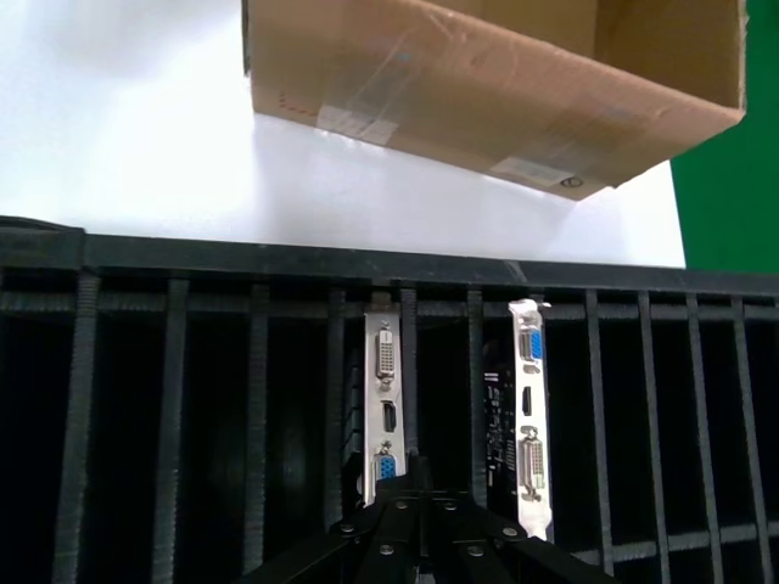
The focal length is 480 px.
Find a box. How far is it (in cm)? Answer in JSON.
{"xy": [564, 97], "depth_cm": 30.3}
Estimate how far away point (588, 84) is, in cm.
28.6
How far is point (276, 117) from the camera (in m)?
0.389
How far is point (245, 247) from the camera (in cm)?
23.1
